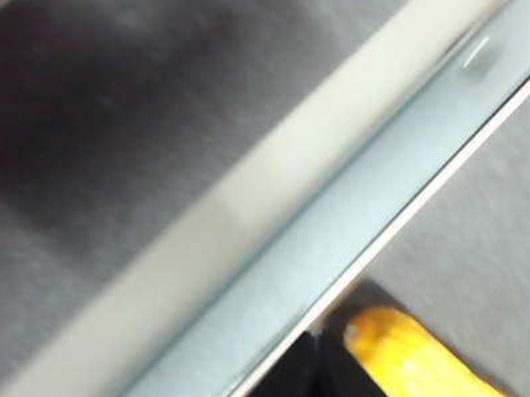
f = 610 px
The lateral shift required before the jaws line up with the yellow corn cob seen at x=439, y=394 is 4.8 centimeters to the right.
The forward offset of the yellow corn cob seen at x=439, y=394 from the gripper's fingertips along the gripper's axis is 9.9 centimeters.
